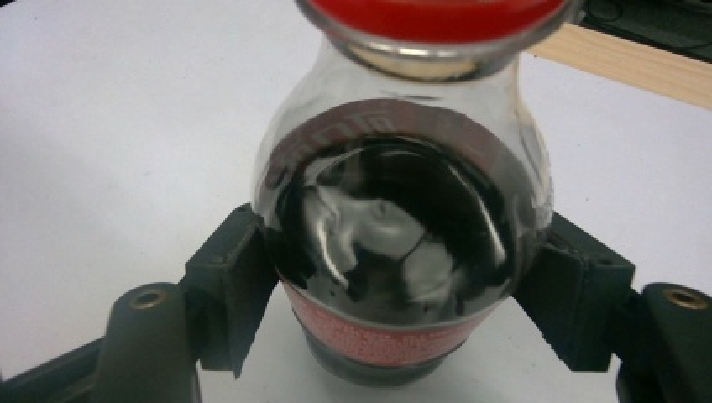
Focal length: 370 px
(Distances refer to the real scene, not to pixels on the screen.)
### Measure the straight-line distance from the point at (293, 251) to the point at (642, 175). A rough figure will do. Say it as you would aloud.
Twenty-two centimetres.

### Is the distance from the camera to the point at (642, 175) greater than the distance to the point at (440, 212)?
Yes.

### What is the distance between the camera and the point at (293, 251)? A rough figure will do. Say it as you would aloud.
Seven centimetres.

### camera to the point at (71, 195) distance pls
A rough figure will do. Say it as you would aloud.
Twenty centimetres.

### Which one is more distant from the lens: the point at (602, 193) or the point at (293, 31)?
The point at (293, 31).

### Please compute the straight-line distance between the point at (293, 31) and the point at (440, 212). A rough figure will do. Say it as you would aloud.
Twenty-seven centimetres.

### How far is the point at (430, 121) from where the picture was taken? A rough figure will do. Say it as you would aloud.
Six centimetres.

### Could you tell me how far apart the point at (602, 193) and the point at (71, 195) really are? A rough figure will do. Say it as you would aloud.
Twenty-nine centimetres.

